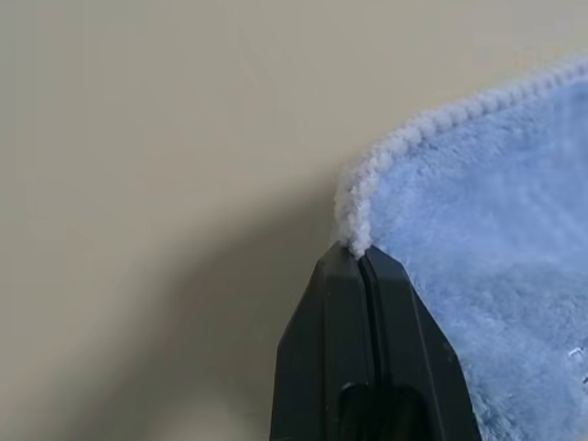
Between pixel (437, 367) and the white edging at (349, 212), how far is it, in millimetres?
51 mm
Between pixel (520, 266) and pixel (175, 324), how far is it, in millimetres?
116 mm
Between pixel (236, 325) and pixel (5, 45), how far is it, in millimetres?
127 mm
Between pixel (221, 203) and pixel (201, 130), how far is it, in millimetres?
28 mm
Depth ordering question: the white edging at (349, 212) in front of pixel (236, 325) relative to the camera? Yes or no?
yes
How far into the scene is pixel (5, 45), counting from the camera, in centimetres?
17.8 cm
